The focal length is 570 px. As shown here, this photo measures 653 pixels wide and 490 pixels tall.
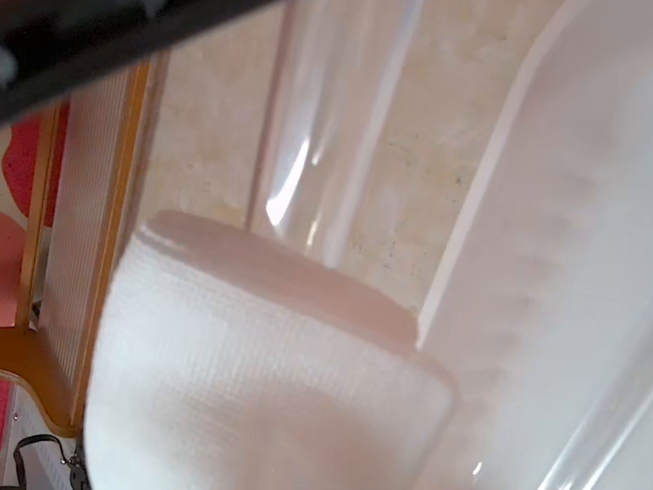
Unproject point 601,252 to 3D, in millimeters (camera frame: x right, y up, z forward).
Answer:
(98, -5, 236)

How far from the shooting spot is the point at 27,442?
0.533 meters

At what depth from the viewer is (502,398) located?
0.845ft

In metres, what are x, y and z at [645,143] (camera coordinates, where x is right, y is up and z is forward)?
(0.107, 0.031, 0.230)

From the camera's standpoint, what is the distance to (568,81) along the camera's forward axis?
0.199 m

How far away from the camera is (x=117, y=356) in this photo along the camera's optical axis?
8.2 cm

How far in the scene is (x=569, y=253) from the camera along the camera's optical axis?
244 mm

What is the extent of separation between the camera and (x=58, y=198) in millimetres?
566

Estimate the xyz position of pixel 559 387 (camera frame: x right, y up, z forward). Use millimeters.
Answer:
(88, -54, 242)

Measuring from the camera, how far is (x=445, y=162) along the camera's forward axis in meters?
0.279

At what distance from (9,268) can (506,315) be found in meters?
0.580

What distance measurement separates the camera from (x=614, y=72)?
0.787ft

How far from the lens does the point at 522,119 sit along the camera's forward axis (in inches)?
7.68
